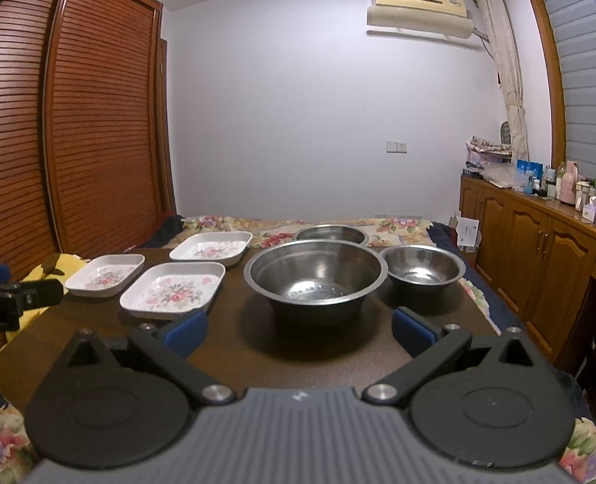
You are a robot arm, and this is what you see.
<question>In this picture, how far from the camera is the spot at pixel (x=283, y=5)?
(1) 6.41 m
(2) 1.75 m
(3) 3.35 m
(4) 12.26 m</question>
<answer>2</answer>
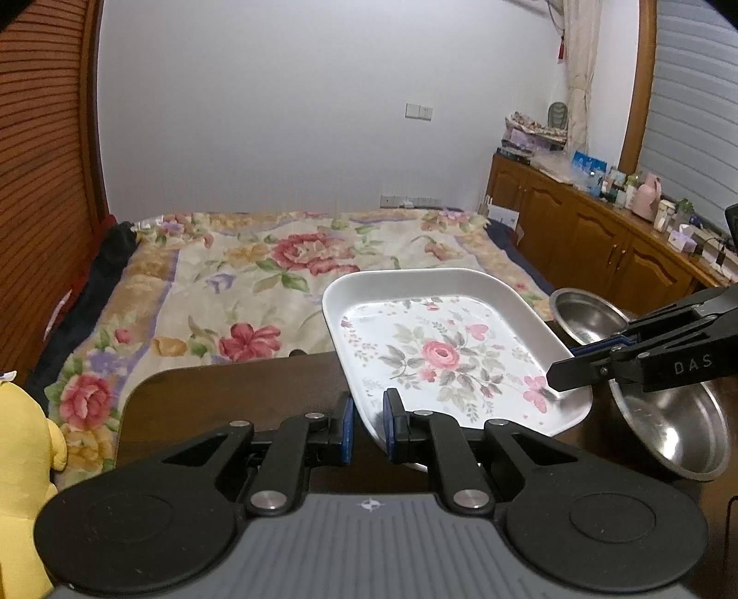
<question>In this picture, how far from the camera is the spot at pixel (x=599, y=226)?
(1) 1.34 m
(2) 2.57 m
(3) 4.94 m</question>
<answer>1</answer>
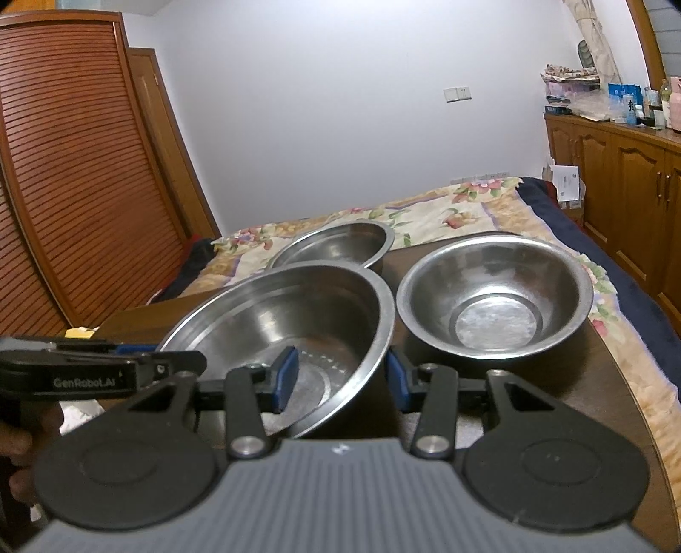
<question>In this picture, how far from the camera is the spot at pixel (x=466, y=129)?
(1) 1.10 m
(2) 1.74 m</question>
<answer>2</answer>
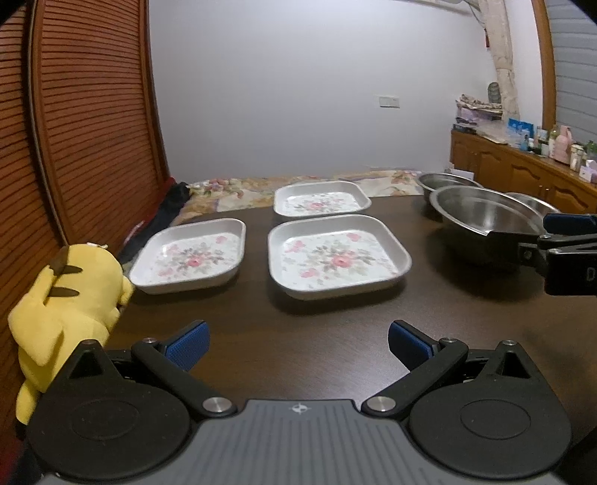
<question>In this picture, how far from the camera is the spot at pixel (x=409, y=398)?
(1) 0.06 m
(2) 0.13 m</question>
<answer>1</answer>
